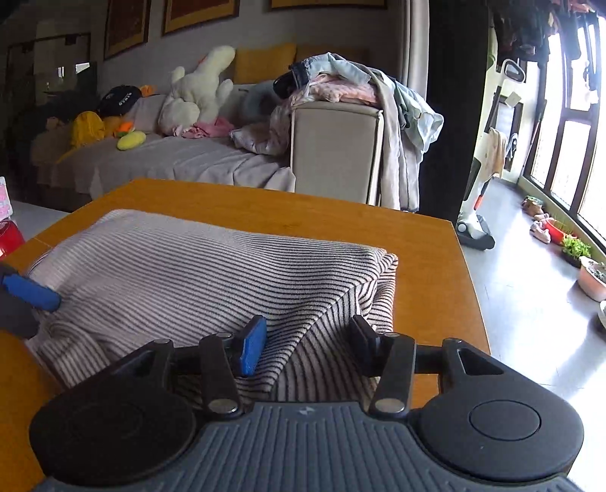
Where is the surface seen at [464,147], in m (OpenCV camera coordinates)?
(0.684, -0.474, 1.018)

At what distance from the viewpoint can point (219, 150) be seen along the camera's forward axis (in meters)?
0.999

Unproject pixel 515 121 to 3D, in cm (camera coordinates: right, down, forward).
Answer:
(267.7, -174.3, 256.3)

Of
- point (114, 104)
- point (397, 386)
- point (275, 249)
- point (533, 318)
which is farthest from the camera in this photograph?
point (114, 104)

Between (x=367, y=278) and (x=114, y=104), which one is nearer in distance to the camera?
(x=367, y=278)

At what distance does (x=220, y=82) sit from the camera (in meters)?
1.341

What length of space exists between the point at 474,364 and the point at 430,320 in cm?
14.9

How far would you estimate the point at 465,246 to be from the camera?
55.94 inches

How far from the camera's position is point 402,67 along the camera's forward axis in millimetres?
847

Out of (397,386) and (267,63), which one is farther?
(267,63)

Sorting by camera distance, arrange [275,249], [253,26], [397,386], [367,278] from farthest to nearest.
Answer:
[253,26], [275,249], [367,278], [397,386]

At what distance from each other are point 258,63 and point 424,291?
1.585 meters

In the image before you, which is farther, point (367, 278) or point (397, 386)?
point (367, 278)

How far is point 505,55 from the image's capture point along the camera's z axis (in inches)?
70.05

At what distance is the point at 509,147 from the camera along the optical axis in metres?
2.746

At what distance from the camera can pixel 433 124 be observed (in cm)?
84.7

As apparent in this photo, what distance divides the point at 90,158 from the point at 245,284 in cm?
163.8

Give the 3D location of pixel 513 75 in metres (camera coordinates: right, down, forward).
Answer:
(1.133, -0.995, 0.986)

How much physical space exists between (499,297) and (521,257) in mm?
589

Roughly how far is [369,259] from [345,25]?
158.8cm

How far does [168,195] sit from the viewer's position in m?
0.414

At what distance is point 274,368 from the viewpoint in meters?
0.116

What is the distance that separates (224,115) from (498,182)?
128.67 inches
